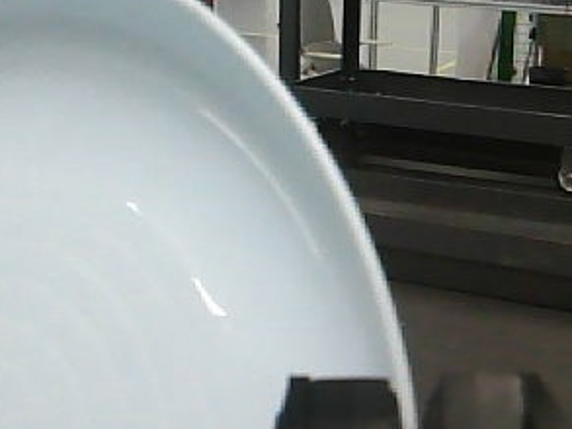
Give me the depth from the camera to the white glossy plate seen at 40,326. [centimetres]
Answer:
17.1 cm or so.
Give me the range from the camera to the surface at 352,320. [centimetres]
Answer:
14.5 cm from the camera.
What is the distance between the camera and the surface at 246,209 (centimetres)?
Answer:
Maybe 16.0 cm.
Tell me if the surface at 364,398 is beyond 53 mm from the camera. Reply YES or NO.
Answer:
YES
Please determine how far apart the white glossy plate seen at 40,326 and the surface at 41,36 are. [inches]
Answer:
I get 2.0 in.
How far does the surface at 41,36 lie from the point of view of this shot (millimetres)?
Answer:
Depth: 176 mm.
